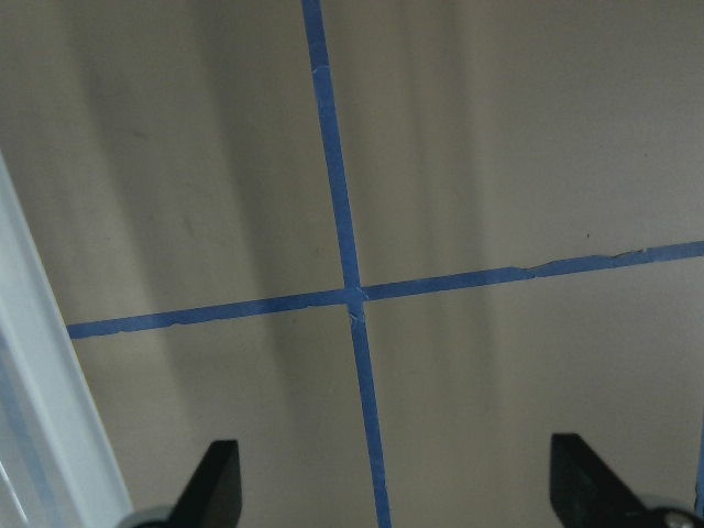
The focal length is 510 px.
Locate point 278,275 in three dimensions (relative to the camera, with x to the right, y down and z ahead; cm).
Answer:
(-4.8, 0.7, 32.3)

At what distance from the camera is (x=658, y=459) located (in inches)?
14.79

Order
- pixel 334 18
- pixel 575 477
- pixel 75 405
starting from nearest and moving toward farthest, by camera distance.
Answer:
pixel 575 477, pixel 334 18, pixel 75 405

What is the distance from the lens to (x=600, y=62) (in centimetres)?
28.9

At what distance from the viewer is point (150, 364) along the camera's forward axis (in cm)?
33.9

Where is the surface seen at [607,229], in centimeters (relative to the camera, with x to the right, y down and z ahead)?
(15.8, -2.2, 32.0)

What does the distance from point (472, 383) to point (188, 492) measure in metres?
0.265

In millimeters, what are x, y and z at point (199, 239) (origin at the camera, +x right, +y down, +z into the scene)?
(-95, -15, 314)

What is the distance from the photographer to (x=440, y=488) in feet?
1.241

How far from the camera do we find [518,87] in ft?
0.958

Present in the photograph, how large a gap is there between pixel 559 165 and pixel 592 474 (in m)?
0.226

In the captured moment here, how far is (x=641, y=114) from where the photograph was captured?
29.9cm

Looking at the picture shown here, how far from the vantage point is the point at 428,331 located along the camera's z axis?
1.109 feet

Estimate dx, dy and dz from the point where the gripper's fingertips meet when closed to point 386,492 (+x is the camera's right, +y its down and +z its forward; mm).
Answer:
(12, 111, 217)

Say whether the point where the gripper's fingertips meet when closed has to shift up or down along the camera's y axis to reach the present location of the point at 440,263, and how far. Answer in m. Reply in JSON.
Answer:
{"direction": "up", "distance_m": 0.058}

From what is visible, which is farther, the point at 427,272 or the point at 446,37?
the point at 427,272

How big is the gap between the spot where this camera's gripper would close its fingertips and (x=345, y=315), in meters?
0.175

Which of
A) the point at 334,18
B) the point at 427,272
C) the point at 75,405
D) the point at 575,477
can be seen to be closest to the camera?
the point at 575,477

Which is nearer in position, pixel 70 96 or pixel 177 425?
pixel 70 96

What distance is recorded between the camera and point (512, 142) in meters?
0.302

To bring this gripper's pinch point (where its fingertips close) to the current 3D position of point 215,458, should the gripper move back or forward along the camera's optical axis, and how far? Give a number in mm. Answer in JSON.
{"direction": "back", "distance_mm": 27}

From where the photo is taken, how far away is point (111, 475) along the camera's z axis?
0.365m

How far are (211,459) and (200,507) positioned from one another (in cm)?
2.2

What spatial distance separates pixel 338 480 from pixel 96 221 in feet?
0.793

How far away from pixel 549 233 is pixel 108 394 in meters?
0.308

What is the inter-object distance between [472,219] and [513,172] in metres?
0.037

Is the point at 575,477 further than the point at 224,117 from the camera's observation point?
No
